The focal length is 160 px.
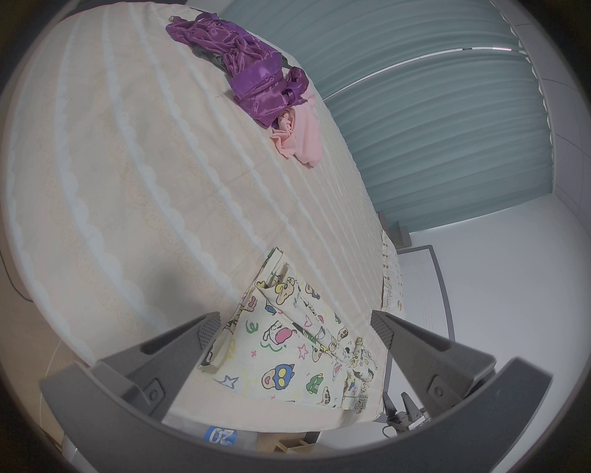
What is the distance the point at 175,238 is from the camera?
0.455 ft

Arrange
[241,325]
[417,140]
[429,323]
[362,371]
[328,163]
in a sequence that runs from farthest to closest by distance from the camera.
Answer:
[417,140] > [429,323] > [328,163] > [362,371] > [241,325]

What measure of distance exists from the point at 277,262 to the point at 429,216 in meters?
1.923

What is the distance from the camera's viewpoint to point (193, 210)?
0.160 meters

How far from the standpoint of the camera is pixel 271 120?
28.9 cm

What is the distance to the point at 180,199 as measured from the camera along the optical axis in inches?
5.88

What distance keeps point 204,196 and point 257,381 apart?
0.772 ft

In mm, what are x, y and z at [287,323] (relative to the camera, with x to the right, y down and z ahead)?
(-10, 125, 213)

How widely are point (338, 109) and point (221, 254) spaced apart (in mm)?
1574

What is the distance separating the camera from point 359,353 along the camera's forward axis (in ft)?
1.255

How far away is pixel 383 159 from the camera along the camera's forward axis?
1284mm

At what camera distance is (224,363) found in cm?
12.9

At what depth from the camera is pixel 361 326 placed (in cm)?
48.8

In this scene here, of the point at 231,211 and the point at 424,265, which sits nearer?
the point at 231,211

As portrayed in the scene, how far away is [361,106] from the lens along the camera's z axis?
1.066 meters

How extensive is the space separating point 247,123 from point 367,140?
139.6 centimetres

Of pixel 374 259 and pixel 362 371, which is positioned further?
pixel 374 259

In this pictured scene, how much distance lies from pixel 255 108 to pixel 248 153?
0.120 metres

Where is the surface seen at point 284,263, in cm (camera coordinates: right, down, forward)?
(-1.5, 4.1, 23.7)

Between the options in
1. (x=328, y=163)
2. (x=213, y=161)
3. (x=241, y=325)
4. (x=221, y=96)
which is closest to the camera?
(x=241, y=325)

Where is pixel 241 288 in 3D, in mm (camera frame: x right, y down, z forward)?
(-66, 64, 188)

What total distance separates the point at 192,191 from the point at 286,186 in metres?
0.189

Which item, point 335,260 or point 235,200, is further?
point 335,260
